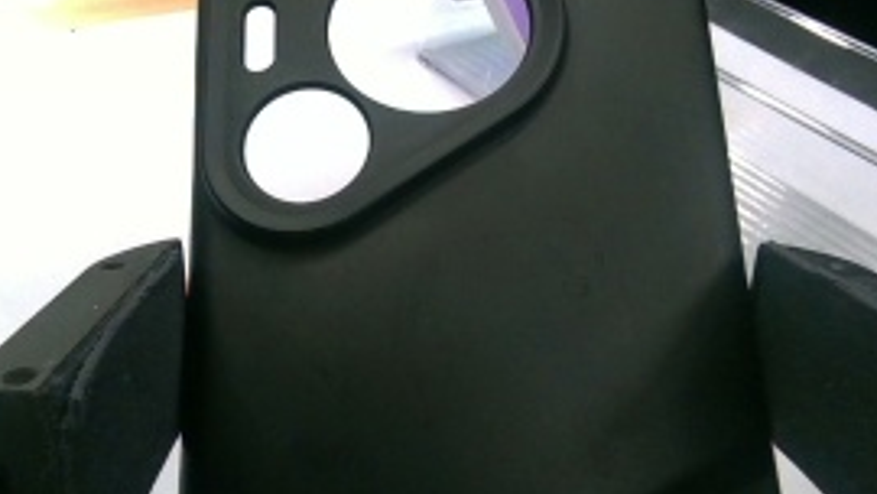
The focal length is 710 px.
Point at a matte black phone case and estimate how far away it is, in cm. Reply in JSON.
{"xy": [482, 476], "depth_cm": 8.9}
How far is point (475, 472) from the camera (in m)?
0.09
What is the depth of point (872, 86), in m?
0.31
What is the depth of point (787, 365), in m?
0.09
